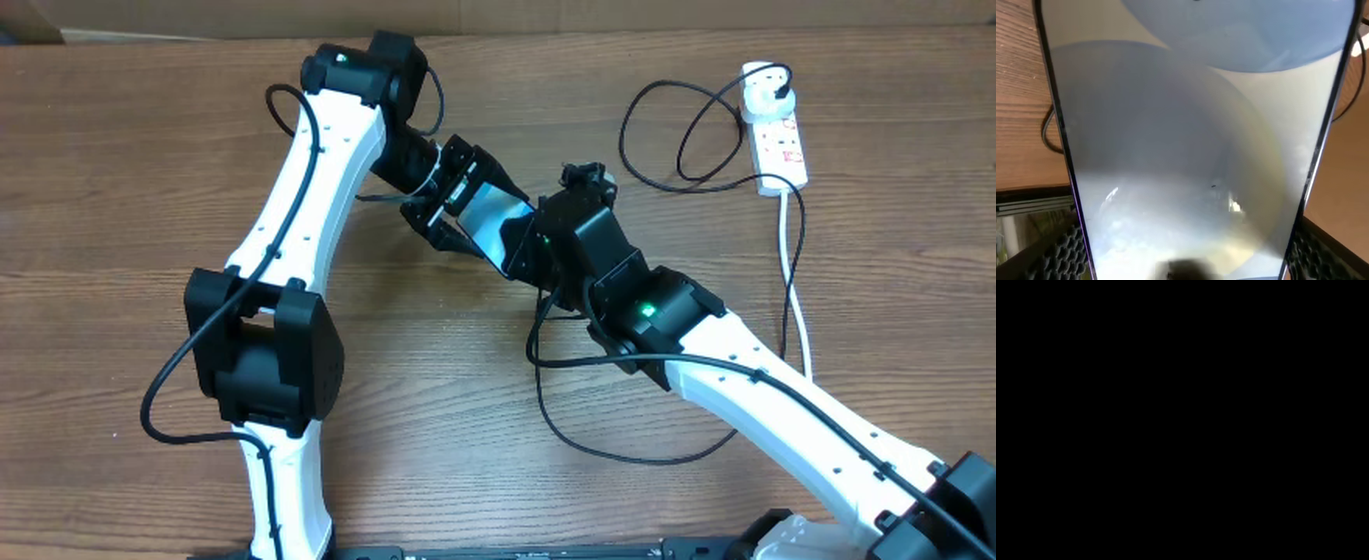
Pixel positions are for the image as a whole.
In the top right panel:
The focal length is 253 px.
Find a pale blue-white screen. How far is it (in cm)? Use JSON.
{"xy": [1188, 140], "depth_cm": 7.3}
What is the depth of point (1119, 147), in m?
0.074
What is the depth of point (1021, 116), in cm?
25.7
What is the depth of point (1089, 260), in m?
0.092
